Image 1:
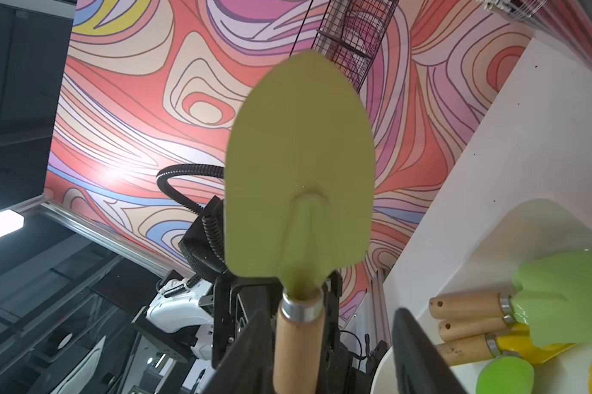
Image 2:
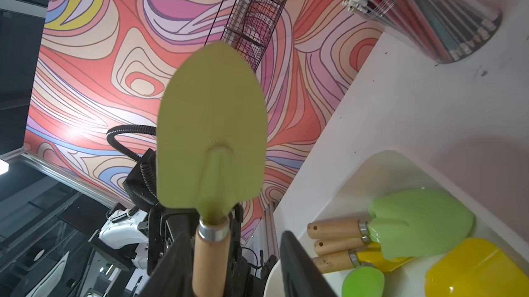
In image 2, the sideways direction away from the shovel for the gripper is left.
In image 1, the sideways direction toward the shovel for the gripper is right.
